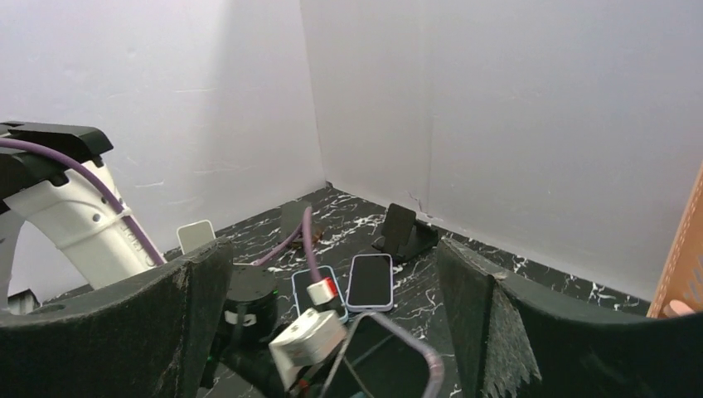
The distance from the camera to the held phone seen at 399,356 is 24.9 centimeters.
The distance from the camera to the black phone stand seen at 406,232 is 67.0 centimeters.
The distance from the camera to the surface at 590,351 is 5.8 centimeters.
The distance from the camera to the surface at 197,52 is 79.8 centimeters.
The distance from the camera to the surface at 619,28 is 48.1 centimeters.
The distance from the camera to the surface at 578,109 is 54.8 centimeters.
